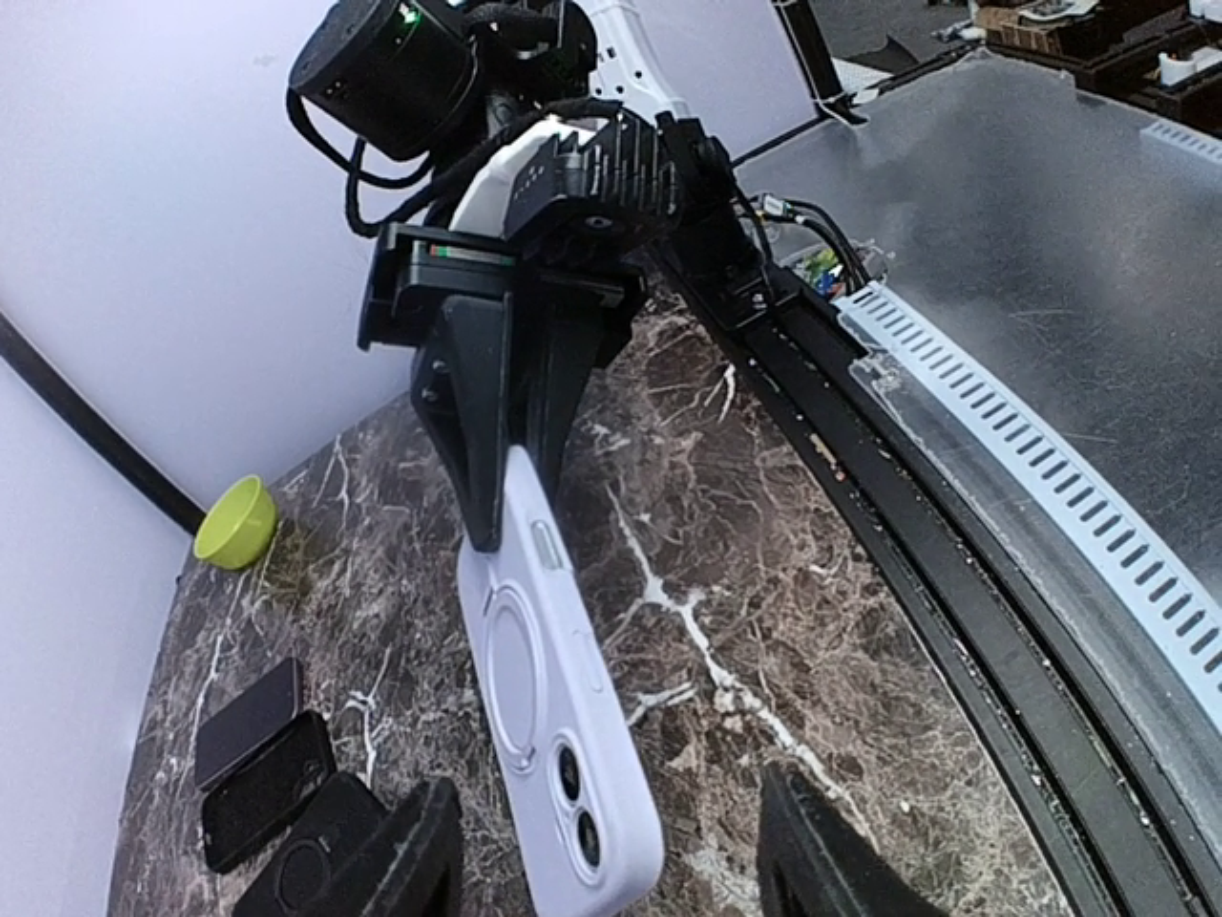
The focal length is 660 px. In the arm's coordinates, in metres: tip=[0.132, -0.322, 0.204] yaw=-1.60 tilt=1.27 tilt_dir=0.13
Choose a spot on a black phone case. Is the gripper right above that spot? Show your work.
Black phone case: at (260, 797)
Spot straight below the gripper: (835, 905)
Offset right in the image ≈ -0.384 m
Offset up in the image ≈ 0.088 m
Image right, in the arm's axes = (cos(yaw), sin(yaw)) = (cos(-1.60), sin(-1.60)) = (-0.029, -1.000)
Image up, in the arm's axes = (-sin(yaw), cos(yaw)) = (1.000, -0.029)
Move = offset right * image right + offset up * image up = -0.384 * (-0.029, -1.000) + 0.088 * (1.000, -0.029) = (0.099, 0.381) m
New position = tip + move = (0.132, -0.322) + (0.099, 0.381) = (0.231, 0.059) m
Length of the move = sqrt(0.099^2 + 0.381^2) = 0.394 m
Lined up (within 0.02 m)? 0.394 >= 0.02, so no
